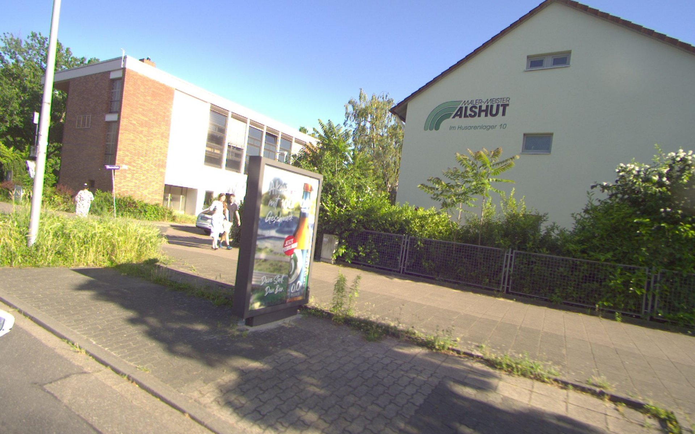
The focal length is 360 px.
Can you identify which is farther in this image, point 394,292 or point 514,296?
point 514,296

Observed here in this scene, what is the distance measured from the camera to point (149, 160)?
25978 mm

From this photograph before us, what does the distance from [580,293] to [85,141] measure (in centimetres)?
3167

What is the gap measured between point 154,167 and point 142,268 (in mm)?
22938

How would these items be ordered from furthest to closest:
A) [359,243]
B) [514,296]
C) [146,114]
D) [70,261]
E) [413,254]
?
[146,114]
[359,243]
[413,254]
[514,296]
[70,261]

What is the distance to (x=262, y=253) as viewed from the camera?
14.3 feet

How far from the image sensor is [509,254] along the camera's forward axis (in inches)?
318

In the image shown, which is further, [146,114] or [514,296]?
[146,114]

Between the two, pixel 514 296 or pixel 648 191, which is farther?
pixel 514 296

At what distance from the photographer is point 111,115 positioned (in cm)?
2477

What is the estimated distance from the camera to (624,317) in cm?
688

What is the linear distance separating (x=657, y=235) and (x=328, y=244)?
728 centimetres

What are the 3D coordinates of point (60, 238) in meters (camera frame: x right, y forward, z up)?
(-5.92, 7.32, -0.22)

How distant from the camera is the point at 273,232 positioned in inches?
176

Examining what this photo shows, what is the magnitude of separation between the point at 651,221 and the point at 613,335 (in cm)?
263

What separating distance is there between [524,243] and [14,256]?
9928mm

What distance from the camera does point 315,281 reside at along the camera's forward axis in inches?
287

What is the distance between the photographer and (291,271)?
4.87 metres

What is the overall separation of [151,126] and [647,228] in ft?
93.2

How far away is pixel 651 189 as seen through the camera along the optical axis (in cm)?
656

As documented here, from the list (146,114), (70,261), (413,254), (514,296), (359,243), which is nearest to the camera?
(70,261)

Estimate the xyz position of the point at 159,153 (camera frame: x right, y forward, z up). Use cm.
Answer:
(-1408, 2652, 526)

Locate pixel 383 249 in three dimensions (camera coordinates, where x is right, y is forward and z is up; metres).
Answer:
(0.93, 9.75, -0.59)
